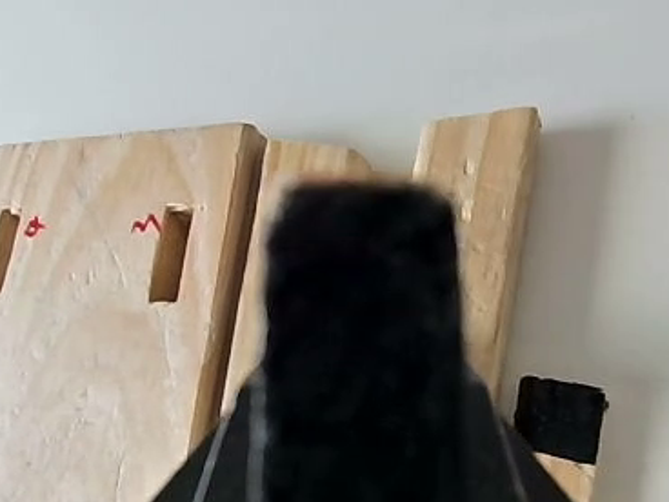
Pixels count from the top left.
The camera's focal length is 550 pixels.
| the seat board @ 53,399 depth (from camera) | 21 centimetres |
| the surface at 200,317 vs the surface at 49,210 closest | the surface at 200,317 |
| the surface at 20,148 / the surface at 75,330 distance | 10 centimetres |
